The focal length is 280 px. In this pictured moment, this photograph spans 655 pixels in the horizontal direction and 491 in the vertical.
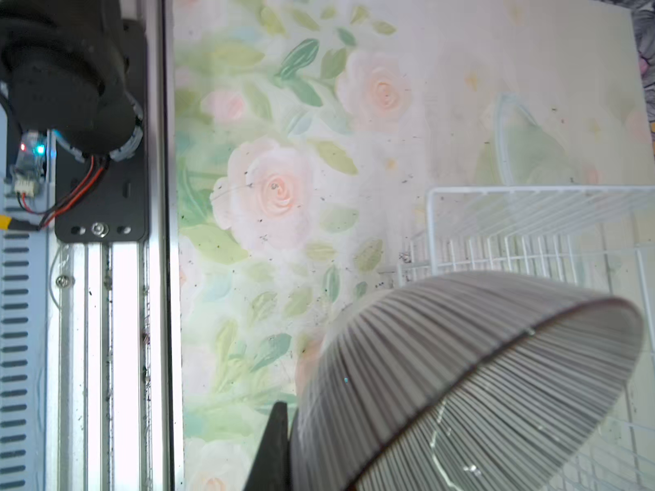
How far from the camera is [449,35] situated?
0.390 metres

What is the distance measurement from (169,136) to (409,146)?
0.872 feet

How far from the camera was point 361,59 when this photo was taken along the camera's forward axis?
340 millimetres

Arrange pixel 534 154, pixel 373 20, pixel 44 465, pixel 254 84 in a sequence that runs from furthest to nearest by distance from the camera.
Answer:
pixel 534 154, pixel 373 20, pixel 254 84, pixel 44 465

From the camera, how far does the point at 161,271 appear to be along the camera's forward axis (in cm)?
24.0

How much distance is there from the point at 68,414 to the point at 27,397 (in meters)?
0.034

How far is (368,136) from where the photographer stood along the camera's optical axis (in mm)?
329

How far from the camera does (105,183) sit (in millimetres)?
226

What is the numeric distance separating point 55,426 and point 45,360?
0.052 meters

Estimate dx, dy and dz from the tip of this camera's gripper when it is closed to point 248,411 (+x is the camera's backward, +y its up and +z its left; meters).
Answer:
(-0.156, -0.093, 0.064)

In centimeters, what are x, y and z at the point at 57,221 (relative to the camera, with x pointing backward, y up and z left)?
(-21.1, 1.9, 22.9)

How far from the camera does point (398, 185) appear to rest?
33.3cm

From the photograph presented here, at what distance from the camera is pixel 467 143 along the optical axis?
376mm

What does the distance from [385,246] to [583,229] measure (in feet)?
1.007

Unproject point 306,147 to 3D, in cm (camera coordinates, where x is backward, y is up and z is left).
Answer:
(-30.3, 9.9, 2.4)

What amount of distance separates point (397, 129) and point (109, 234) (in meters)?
0.321

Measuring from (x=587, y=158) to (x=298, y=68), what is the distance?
1.409ft

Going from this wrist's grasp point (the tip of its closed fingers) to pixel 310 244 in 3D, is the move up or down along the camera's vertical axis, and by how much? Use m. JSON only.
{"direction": "up", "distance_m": 0.055}

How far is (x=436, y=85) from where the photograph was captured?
37.2cm

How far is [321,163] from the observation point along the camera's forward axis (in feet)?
1.003

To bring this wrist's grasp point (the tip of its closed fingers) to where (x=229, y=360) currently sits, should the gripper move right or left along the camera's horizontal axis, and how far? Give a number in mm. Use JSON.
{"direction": "left", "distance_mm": 83}

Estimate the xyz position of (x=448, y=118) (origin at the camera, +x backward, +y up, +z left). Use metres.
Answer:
(-0.371, 0.148, -0.149)

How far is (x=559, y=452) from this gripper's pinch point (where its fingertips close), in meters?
0.095

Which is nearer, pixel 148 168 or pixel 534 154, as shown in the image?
pixel 148 168

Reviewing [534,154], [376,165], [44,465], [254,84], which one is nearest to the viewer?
[44,465]

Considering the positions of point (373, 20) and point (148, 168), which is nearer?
point (148, 168)
